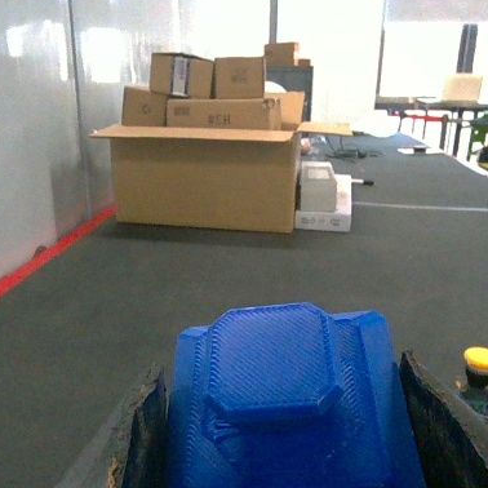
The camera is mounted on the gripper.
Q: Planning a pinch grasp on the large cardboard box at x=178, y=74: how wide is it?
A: Around 10.0 cm
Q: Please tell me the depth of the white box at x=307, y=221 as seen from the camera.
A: Around 132.2 cm
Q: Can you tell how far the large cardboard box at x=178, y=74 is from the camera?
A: Around 127.6 cm
